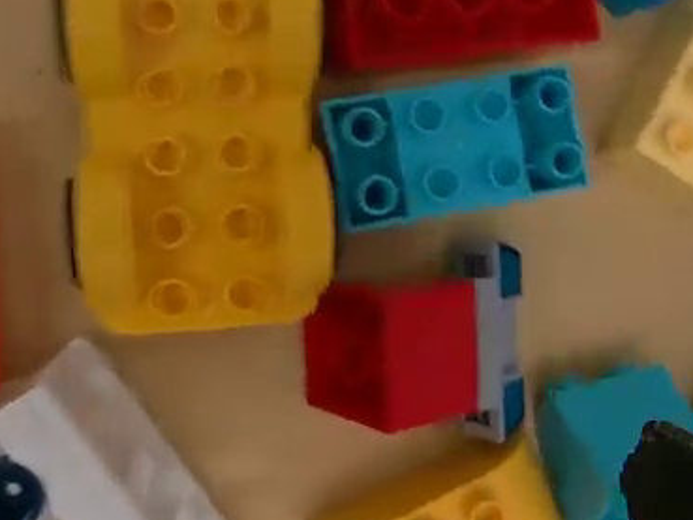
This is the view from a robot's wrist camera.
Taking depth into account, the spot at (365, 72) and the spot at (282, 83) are 3 centimetres apart.
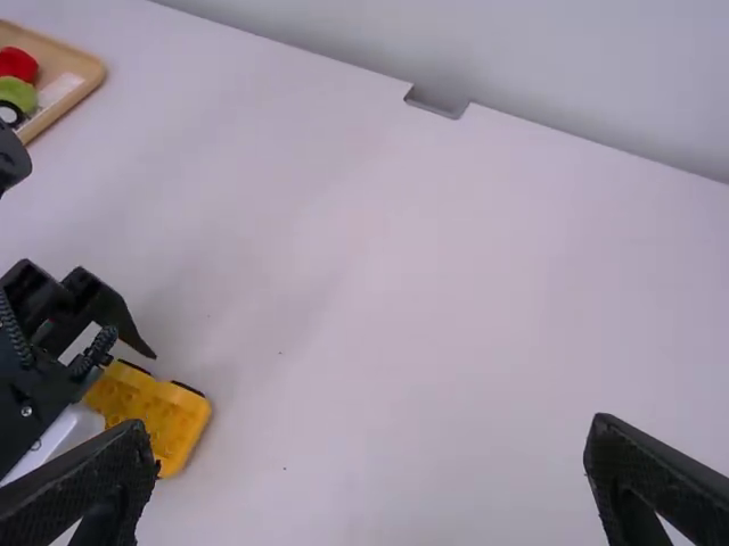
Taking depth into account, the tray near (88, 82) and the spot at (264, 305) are 36 centimetres apart.
